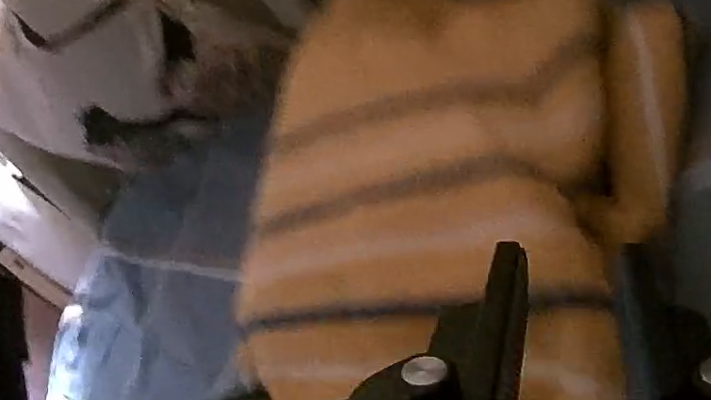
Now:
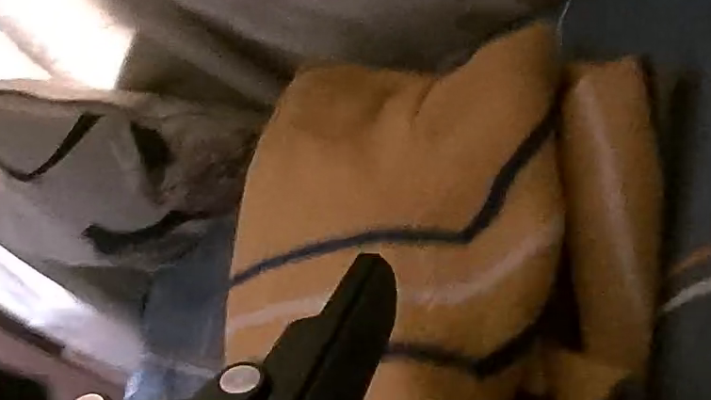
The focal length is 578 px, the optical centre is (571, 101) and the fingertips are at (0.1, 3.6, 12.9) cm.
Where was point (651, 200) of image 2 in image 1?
[677, 103]
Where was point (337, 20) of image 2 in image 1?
out of view
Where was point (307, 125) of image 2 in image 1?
[370, 22]
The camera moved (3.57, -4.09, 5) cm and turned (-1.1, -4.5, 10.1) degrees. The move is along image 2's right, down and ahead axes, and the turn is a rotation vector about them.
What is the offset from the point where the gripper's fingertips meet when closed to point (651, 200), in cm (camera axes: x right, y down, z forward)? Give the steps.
In image 1: (677, 103)
Lens distortion: small
With the camera's turn undone = (677, 103) rotated by (1.1, 4.5, -10.1) degrees = (722, 69)
Parallax in y = 69 - 200 = -131 px
Pixels from centre = 69 - 101 = -32 px
Depth = (focal length × move down - pixels from centre × move ahead) / parallax = (578 × (-4.09) - (-32) × 5) / (-131) = (-2364.02 - (-160)) / (-131) = -2204.02 / (-131) = 16.8 cm
Right of the camera = (x - centre x) × depth / focal length = (651 - 571) × 16.8 / 578 = 2.3 cm
Down from the camera = (y - centre y) × depth / focal length = (200 - 101) × 16.8 / 578 = 2.9 cm
Offset = (right, down, depth) - fingertips = (2.3, 2.9, 16.8) - (0.1, 3.6, 12.9) = (2.2, -0.7, 3.9) cm
Would the fingertips close on that exact spot? no
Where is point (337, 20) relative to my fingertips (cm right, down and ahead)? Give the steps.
In image 1: out of view, so can't triangulate
Depth ≈ 30.2 cm
Right of the camera ≈ -13.1 cm
Down from the camera ≈ -4.5 cm
Offset = (right, down, depth) - fingertips = (-13.1, -4.5, 30.2) - (0.1, 3.6, 12.9) = (-13.2, -8.1, 17.3) cm
Would the fingertips close on that exact spot? no
